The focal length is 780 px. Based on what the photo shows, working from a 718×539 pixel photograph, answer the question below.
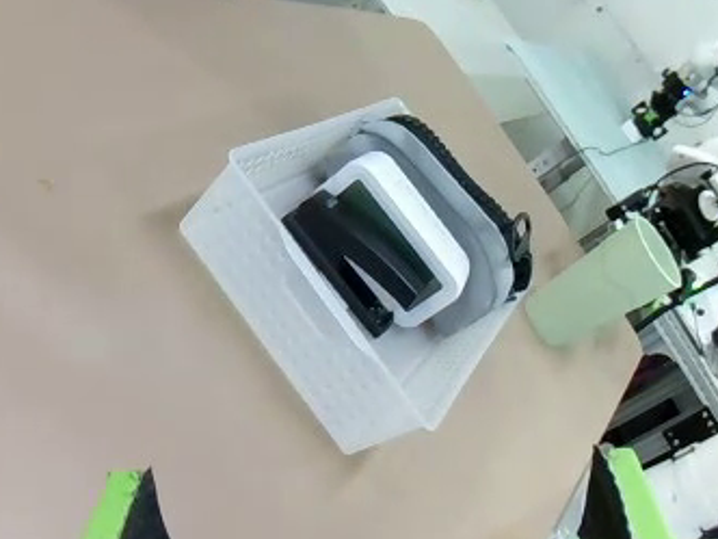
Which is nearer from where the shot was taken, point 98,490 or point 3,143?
point 98,490

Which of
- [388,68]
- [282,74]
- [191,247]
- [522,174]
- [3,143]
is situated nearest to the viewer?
[3,143]

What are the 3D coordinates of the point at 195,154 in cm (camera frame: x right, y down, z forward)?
(-12.1, -8.5, 57.1)

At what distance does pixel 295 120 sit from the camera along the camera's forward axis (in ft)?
2.305

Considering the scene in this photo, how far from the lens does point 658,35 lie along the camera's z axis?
10.740 ft

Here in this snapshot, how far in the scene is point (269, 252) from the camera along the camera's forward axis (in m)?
0.483

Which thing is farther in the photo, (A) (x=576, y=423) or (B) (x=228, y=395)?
(A) (x=576, y=423)

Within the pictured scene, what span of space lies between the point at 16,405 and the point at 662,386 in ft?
6.671

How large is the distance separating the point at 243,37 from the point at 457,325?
0.334 meters

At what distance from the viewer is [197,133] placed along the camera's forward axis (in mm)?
584

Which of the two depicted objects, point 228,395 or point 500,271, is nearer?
point 228,395

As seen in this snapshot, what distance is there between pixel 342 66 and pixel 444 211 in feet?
0.905

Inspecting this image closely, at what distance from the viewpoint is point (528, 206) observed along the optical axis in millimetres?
1025

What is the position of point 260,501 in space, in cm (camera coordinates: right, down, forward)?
(-5.6, 13.5, 44.3)

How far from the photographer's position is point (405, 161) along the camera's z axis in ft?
2.113

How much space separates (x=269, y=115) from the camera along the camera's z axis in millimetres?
672

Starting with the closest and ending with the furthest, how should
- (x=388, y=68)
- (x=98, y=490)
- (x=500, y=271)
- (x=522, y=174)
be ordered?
1. (x=98, y=490)
2. (x=500, y=271)
3. (x=388, y=68)
4. (x=522, y=174)

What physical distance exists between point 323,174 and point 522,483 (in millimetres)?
321

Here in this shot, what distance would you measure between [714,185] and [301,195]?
54.9 centimetres

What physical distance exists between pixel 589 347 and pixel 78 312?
0.670 m

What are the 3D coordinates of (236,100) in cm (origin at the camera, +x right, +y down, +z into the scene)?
(-10.3, -14.3, 64.8)

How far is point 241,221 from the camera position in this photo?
1.595 feet

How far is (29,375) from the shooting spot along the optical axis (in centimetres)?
37.3
